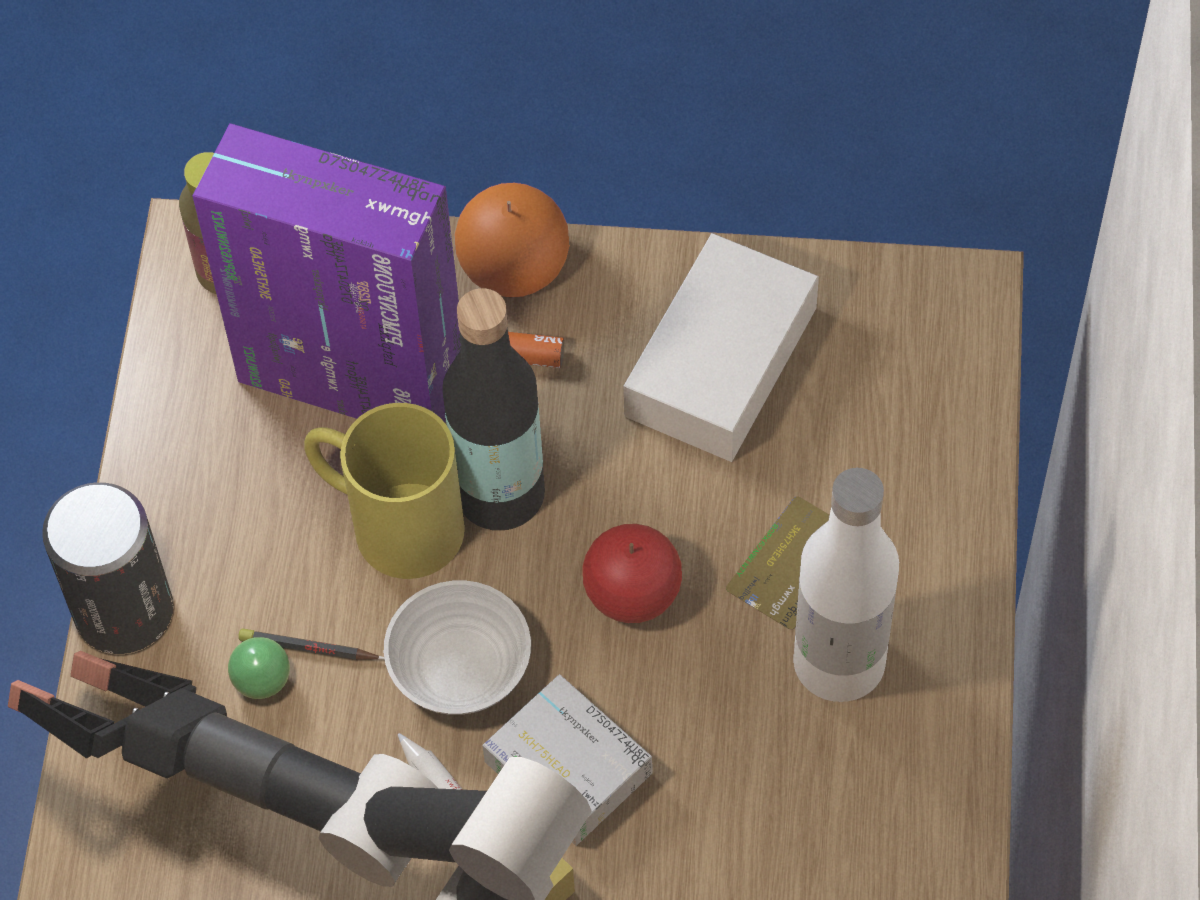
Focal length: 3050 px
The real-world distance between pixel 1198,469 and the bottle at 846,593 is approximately 1 foot.
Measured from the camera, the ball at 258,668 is 6 feet away.
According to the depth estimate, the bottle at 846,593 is 6 feet from the camera.
